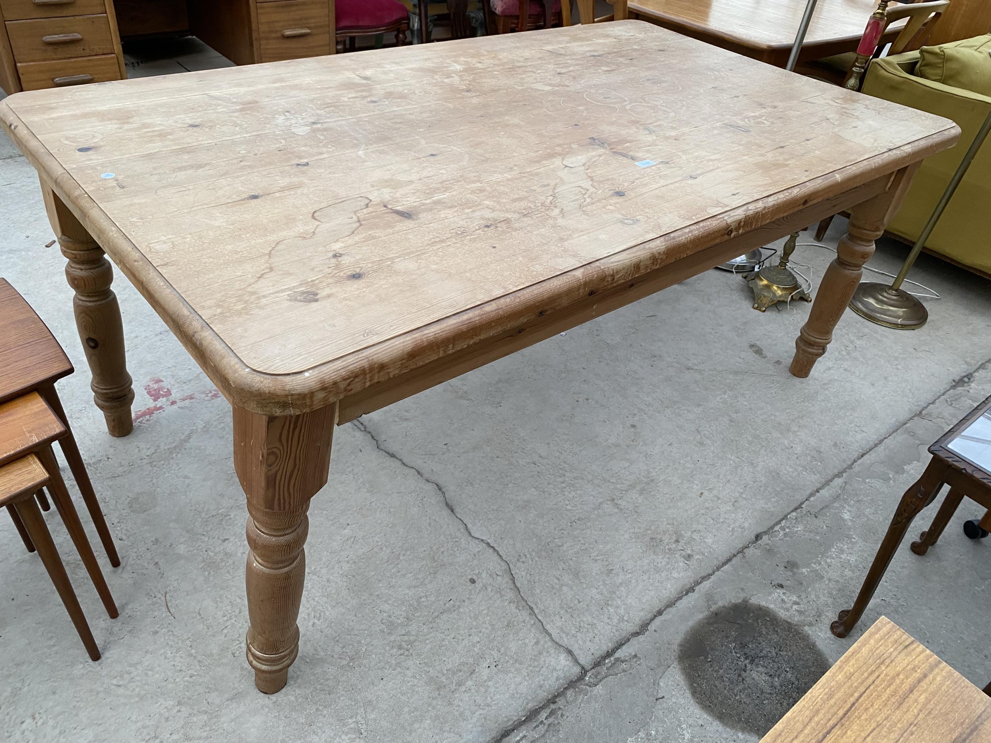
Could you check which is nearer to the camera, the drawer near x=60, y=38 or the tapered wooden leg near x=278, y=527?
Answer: the tapered wooden leg
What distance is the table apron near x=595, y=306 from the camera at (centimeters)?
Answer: 234.6 centimeters
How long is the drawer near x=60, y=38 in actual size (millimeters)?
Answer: 397 millimeters
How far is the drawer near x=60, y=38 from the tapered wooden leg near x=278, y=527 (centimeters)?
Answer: 275.5 centimeters
